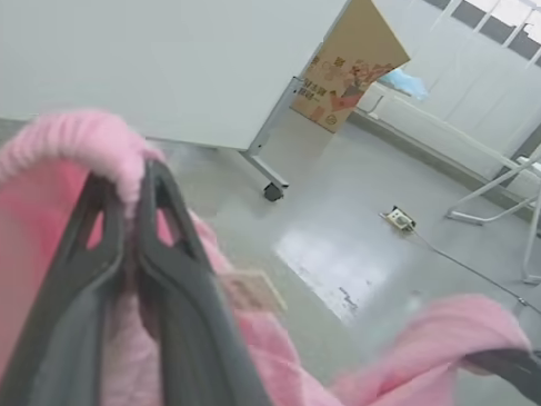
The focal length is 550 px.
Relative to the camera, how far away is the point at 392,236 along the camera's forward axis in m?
2.334

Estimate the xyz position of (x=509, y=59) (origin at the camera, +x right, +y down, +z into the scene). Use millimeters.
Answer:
(1505, -950, 3953)

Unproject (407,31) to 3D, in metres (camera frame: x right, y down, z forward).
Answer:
(0.888, -1.154, 3.880)

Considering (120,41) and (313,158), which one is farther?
(313,158)

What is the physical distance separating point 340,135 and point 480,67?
4.340 ft

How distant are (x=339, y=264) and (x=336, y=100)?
147.7 cm

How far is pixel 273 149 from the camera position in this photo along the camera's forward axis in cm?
240.6

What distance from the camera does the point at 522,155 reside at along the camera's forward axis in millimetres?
4202

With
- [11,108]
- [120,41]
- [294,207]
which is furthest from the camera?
[294,207]

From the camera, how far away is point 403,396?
24.4cm

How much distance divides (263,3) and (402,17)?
2711 millimetres

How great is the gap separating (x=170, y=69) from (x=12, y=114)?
1.387ft

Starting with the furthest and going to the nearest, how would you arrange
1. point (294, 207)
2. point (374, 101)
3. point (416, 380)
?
1. point (374, 101)
2. point (294, 207)
3. point (416, 380)

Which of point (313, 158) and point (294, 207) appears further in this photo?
point (313, 158)

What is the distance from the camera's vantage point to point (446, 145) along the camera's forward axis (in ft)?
13.169

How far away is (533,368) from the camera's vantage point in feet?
0.856

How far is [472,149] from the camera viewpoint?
400.1cm

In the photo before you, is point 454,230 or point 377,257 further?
point 454,230

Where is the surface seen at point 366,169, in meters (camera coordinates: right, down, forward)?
(0.452, -0.178, 2.917)

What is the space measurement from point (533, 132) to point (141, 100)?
345.8 centimetres

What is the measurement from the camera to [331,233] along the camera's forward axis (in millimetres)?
2011

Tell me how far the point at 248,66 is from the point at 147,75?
1.144ft

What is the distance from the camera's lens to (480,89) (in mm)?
4035
